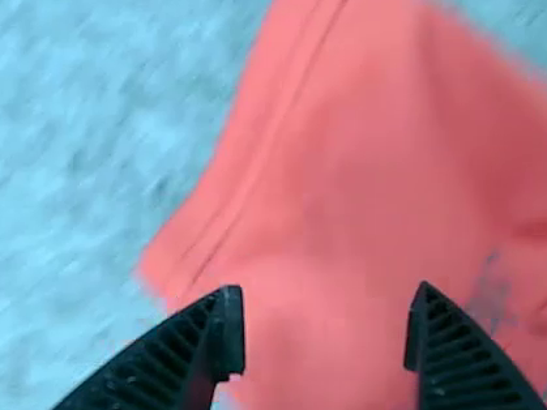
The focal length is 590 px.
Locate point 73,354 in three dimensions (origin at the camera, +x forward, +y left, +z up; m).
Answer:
(0.181, 0.061, -0.046)

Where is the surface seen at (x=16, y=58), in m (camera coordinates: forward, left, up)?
(0.165, 0.071, 0.041)

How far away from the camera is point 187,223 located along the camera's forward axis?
178 millimetres

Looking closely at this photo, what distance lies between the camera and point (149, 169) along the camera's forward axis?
173mm

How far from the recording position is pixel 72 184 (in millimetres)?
171

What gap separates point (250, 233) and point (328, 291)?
30 mm

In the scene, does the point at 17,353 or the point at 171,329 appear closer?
the point at 171,329

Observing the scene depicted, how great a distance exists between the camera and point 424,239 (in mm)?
174

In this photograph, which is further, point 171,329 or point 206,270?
point 206,270

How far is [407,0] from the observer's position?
0.550 feet

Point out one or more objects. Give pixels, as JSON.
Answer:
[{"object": "red shirt", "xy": [439, 189]}]

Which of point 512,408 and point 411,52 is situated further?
point 411,52

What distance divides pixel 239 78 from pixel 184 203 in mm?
40

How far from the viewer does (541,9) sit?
0.577 feet

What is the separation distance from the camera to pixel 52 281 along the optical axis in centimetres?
17.6

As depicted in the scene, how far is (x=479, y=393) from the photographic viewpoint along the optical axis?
93mm

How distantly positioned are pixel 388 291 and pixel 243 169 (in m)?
0.057
